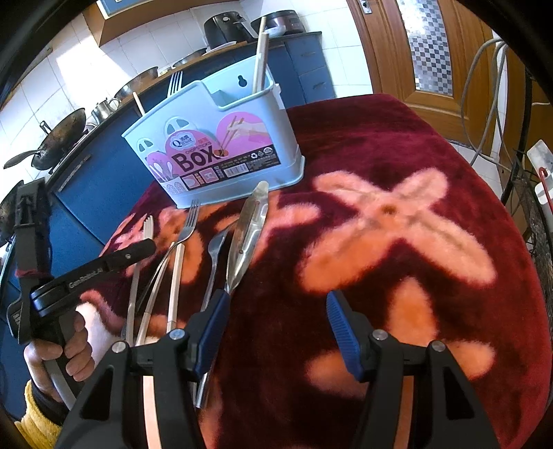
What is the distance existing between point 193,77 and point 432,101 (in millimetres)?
1344

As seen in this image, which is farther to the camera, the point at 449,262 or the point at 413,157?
the point at 413,157

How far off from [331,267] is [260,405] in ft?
0.33

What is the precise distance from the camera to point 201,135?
0.18 m

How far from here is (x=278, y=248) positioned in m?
0.17

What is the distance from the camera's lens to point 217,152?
0.20m

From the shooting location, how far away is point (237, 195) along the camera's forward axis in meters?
0.24

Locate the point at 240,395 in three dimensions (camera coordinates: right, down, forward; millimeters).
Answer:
(-22, 94, 102)

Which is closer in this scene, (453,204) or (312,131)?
(453,204)

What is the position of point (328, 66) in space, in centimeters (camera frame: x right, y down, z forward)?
(36.1, -122.7, 109.4)

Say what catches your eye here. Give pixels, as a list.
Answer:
- yellow knitted sleeve [37, 424]

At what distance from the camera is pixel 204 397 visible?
0.343 ft

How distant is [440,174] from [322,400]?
8.61 inches

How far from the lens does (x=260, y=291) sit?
5.73 inches

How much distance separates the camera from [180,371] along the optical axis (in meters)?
0.06

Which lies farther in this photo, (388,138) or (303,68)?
(303,68)

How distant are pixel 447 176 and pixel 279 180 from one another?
0.599ft

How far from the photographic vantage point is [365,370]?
0.06 m
